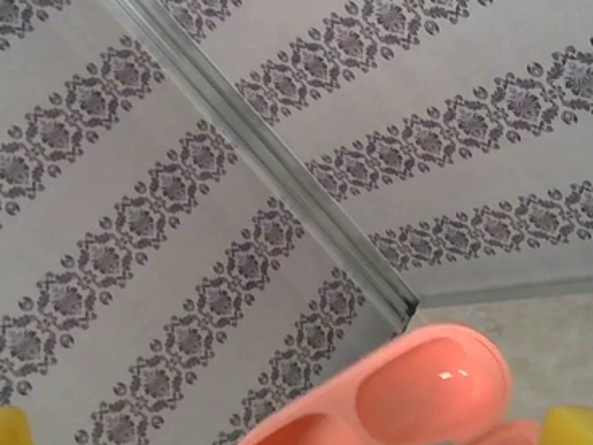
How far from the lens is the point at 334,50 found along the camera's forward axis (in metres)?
0.662

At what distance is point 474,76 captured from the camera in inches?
23.29

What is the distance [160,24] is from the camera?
2.492ft

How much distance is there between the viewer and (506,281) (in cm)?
77.3

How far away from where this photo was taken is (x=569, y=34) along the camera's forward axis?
0.513 metres

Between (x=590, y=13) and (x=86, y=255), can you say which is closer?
(x=590, y=13)

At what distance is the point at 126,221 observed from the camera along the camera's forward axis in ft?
2.344

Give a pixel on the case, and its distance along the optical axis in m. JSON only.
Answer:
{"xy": [395, 434], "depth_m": 0.122}

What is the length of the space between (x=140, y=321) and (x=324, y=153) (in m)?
0.298

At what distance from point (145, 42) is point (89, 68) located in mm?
81

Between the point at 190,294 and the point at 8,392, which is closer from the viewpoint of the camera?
the point at 8,392

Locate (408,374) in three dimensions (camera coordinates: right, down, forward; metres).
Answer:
(0.021, 0.029, 0.121)

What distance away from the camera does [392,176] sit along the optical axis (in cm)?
75.4

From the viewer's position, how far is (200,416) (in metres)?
0.725

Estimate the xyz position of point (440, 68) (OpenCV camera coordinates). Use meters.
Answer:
(0.138, -0.148, 0.606)

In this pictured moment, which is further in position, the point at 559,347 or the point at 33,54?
the point at 33,54

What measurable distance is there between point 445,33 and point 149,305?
1.396 feet

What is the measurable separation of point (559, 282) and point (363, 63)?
0.326m
